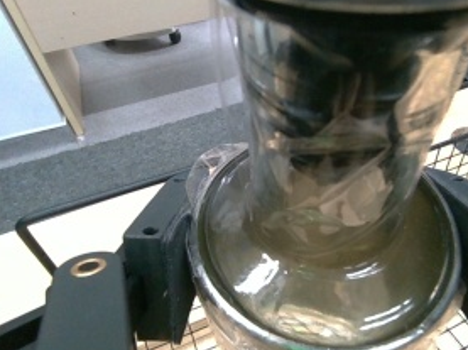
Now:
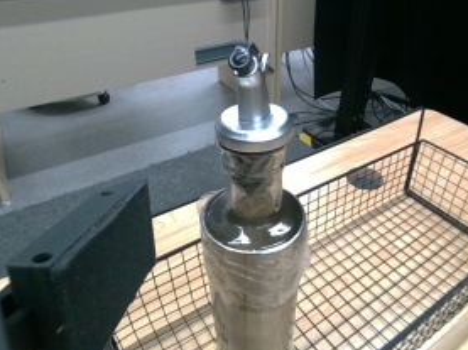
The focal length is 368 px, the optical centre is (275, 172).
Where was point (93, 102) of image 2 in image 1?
[165, 41]
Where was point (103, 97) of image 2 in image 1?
[174, 36]
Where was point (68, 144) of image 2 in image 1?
[139, 83]
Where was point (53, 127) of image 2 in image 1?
[126, 65]
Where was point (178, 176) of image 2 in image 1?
[243, 123]
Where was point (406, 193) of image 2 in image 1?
out of view
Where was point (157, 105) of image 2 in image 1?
[228, 46]
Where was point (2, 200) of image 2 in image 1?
[76, 135]
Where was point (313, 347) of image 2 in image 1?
out of view
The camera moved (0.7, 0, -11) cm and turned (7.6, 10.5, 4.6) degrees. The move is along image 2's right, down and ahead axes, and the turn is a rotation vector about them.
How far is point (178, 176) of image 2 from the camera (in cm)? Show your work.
Match in image 1: (243, 123)
Lens distortion: small
With the camera's turn undone = (243, 123) rotated by (-7.6, -10.5, -4.6) degrees = (172, 177)
Disparity in x = 172 − 178 = -6 px, too small to triangulate
Depth ≈ 146.9 cm
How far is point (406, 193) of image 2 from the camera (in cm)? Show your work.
Match in image 1: out of view, so can't triangulate
Depth ≈ 46.3 cm
